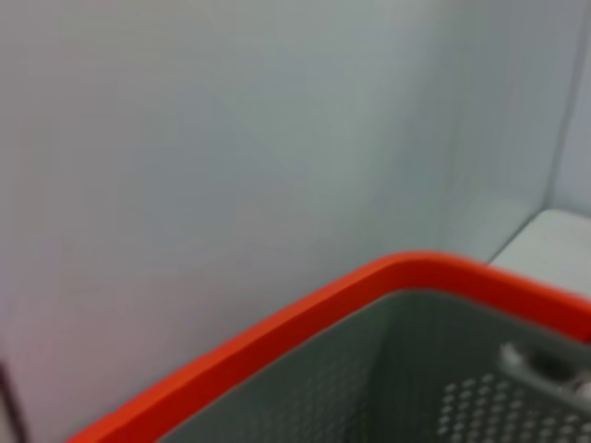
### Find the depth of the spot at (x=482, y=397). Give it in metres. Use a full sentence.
The spot at (x=482, y=397) has a depth from the camera of 0.362 m.

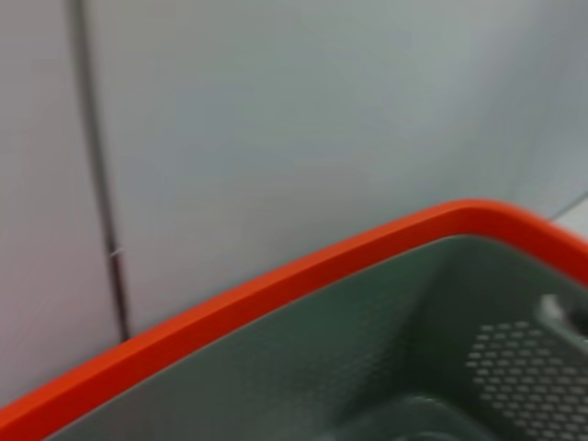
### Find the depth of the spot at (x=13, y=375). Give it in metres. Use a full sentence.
The spot at (x=13, y=375) has a depth from the camera of 0.294 m.

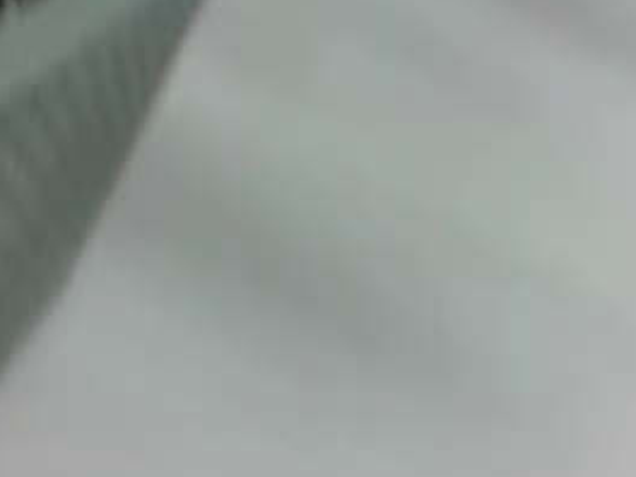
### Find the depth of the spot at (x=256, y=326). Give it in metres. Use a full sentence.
The spot at (x=256, y=326) has a depth from the camera of 0.412 m.

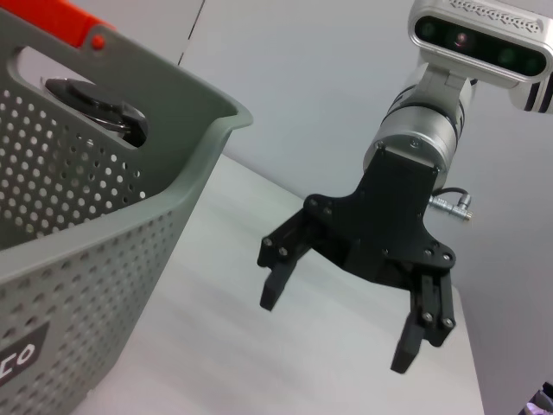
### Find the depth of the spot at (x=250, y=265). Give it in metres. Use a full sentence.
The spot at (x=250, y=265) has a depth from the camera of 0.567 m.

